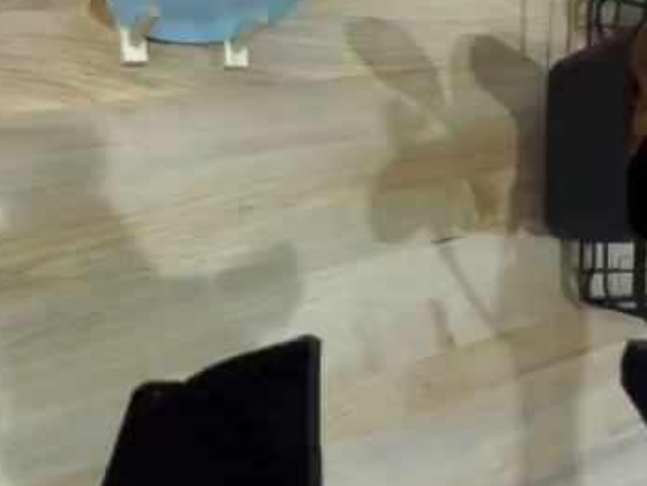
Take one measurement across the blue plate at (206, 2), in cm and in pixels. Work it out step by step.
Real span ≈ 11.0 cm
Opposite edges: (111, 8), (294, 8)
Apparent span = 294 - 111 = 183 px
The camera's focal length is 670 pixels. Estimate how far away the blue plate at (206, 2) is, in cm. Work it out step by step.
Distance = focal length · real span / apparent span = 670 · 11.0 / 183 = 40.3 cm
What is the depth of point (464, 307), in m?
0.576
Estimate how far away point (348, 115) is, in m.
0.518
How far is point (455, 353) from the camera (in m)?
0.574
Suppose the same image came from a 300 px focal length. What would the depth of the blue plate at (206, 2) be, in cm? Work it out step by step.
Distance = focal length · real span / apparent span = 300 · 11.0 / 183 = 18.0 cm
